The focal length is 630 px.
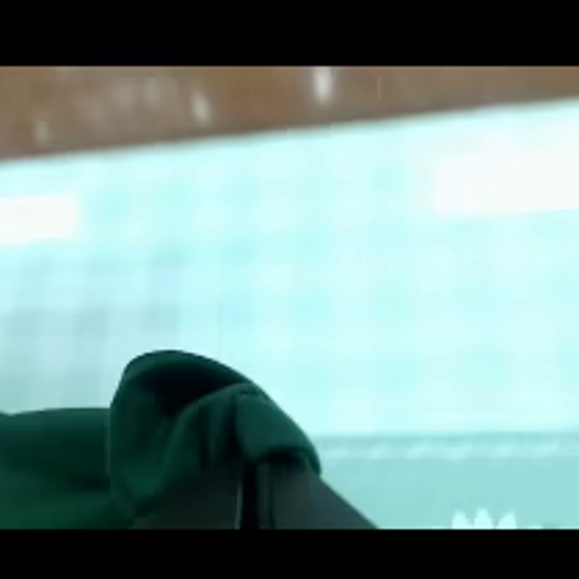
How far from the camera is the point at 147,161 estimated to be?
0.79 metres

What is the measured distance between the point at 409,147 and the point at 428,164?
3.2 cm

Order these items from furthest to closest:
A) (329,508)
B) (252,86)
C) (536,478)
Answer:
(252,86) > (536,478) > (329,508)

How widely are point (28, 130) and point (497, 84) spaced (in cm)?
57.8

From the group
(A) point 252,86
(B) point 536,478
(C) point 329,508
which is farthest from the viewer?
(A) point 252,86

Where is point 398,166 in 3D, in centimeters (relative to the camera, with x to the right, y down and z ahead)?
(12.3, -13.8, 73.7)

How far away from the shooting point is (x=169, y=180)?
2.534 ft

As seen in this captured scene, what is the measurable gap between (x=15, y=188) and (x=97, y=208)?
12.5 cm

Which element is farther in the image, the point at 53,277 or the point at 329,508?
the point at 53,277

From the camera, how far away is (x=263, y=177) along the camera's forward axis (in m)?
0.76

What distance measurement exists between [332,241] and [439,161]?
0.15m

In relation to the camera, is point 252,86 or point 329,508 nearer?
point 329,508

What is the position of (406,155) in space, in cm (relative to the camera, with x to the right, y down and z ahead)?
(13.3, -15.2, 74.3)

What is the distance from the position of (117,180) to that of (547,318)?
0.51m

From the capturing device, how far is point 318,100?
77.2 cm

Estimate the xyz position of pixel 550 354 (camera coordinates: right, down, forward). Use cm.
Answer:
(24.4, 6.2, 61.0)

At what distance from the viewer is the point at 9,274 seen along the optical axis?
0.74m

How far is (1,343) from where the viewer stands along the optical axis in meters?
0.69

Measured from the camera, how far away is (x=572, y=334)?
0.62 m

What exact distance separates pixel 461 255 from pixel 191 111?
37.1cm

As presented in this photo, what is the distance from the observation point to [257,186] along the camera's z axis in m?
0.75

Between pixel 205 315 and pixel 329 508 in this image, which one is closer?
pixel 329 508

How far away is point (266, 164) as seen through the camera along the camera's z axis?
0.76 metres
